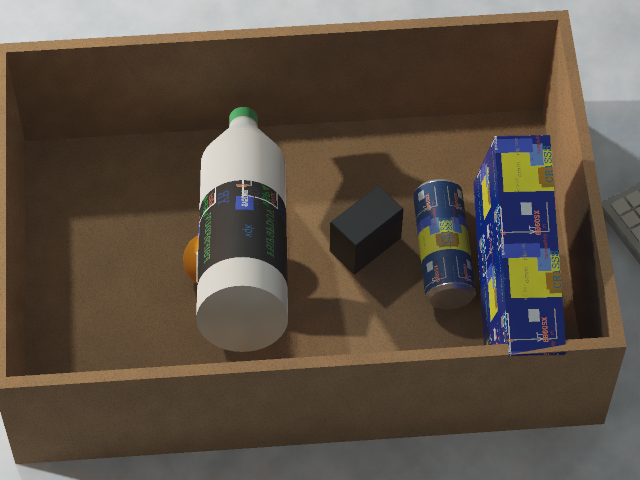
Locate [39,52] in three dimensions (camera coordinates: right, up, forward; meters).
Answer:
(-0.291, 0.194, 2.134)

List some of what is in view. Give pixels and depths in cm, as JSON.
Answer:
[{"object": "box", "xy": [519, 246], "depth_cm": 198.3}, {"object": "bottle", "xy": [242, 238], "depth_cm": 199.3}]

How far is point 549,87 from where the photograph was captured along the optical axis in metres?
2.242

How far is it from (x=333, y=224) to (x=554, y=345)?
305 mm

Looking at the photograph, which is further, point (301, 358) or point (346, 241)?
point (346, 241)

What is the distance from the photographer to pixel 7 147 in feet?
6.836

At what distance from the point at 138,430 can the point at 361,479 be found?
9.08 inches

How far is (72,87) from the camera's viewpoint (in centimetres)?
219.2

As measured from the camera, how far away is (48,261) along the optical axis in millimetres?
2195

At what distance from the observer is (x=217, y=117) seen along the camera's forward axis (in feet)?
7.422

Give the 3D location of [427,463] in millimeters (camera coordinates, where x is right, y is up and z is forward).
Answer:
(109, -226, 2081)

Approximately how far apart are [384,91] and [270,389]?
1.385 ft

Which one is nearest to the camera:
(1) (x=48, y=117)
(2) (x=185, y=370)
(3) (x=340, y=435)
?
(2) (x=185, y=370)

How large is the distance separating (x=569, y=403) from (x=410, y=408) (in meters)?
0.161

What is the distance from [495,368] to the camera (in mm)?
1977

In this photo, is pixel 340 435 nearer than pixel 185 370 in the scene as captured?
No

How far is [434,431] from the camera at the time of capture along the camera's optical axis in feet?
6.852

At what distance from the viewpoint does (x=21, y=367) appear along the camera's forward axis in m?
2.083
